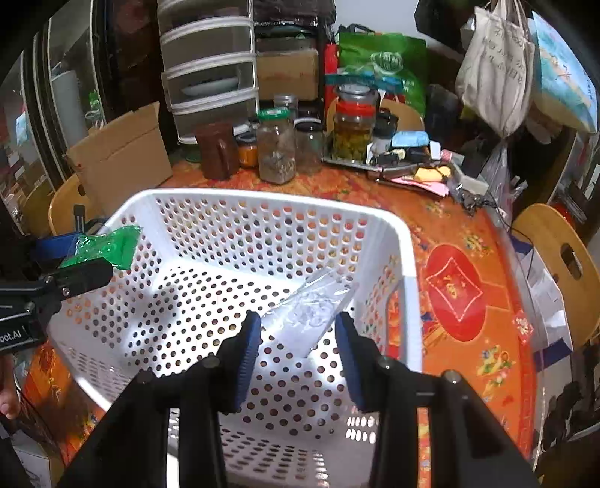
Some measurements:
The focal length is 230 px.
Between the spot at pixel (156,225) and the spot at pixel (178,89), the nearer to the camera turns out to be the spot at pixel (156,225).
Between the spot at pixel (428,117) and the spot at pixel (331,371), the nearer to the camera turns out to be the spot at pixel (331,371).
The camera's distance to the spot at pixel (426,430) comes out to 16.4 centimeters.
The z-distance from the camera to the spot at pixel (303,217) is 21.3 centimeters.
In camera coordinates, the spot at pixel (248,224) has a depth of 23.6 centimeters.
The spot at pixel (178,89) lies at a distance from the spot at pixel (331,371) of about 67.2 centimeters.
